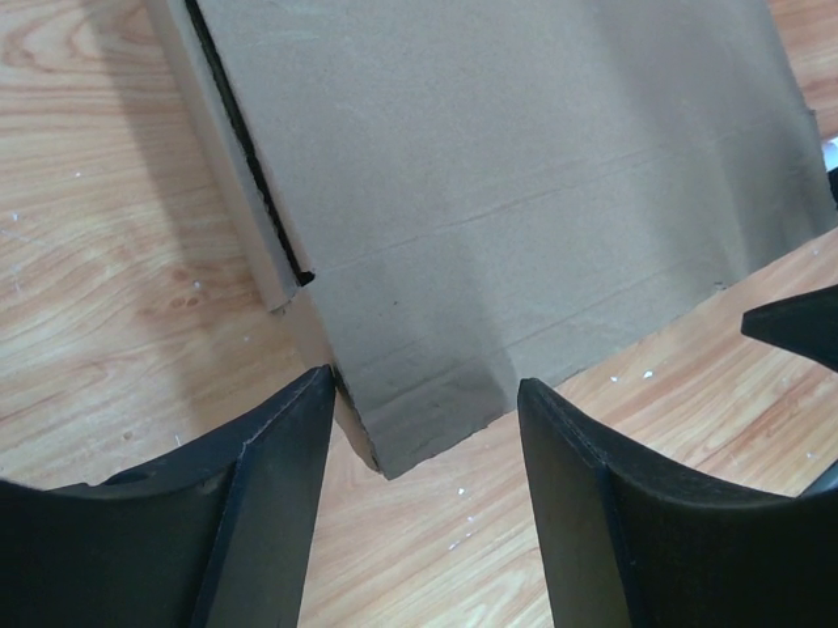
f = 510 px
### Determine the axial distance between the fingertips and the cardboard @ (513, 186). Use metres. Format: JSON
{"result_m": 0.063}

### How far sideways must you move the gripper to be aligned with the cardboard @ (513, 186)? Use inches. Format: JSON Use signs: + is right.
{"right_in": 1.1}

